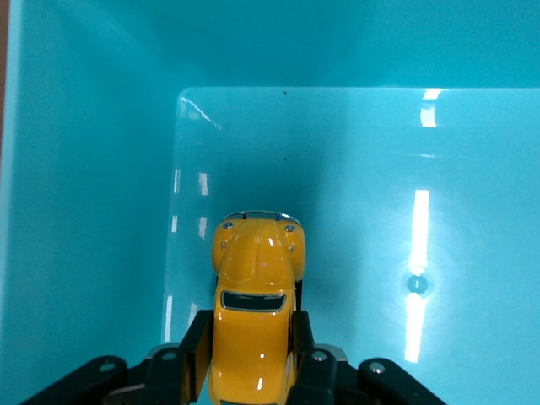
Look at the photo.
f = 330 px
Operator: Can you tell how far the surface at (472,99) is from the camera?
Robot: About 16 centimetres
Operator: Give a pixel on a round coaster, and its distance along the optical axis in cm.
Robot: Can't see any round coaster
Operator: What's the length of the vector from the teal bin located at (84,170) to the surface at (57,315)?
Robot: About 6 centimetres
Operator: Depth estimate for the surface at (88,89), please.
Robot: About 14 centimetres
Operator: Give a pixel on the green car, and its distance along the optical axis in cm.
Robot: No green car in this image
